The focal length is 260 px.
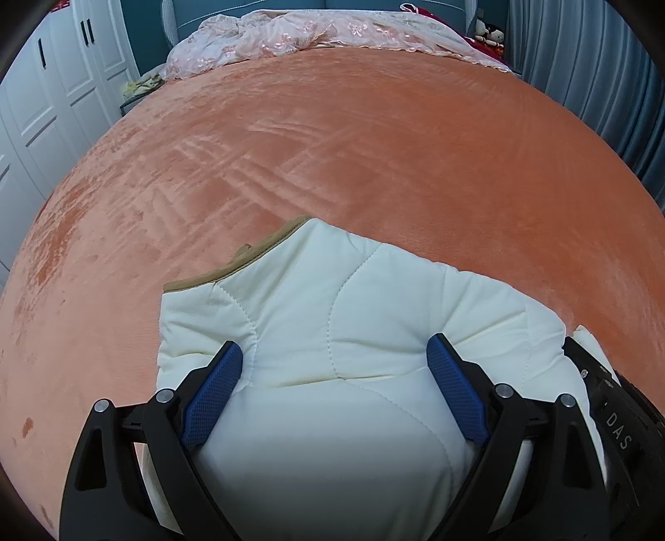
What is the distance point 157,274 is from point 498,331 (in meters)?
0.241

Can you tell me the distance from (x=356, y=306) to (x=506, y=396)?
3.32 inches

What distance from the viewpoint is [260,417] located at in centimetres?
9.3

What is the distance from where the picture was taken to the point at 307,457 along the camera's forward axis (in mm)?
79

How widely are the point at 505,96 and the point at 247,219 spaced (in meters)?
0.704

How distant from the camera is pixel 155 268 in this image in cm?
17.5

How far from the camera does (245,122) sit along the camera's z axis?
31.4 centimetres

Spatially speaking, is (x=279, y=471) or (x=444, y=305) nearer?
(x=279, y=471)

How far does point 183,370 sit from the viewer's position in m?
0.113

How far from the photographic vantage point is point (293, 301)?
0.438 ft

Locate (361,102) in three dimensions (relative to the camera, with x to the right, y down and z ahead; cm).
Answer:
(4.5, -25.3, 32.6)

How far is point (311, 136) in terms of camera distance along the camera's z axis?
0.267 meters

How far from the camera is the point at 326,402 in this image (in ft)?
0.335

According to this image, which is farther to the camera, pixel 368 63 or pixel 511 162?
pixel 368 63

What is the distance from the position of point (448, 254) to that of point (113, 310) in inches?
10.44

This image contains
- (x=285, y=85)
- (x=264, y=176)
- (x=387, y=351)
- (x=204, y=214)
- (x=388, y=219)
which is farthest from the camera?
(x=285, y=85)

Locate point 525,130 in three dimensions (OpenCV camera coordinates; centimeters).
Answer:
(34.2, -25.0, 30.5)

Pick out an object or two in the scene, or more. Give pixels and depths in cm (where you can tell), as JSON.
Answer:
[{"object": "orange plush bedspread", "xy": [374, 145], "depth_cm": 24.5}, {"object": "pink embroidered quilt", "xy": [315, 37]}, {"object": "cream quilted padded jacket", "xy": [332, 316], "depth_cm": 12.8}]
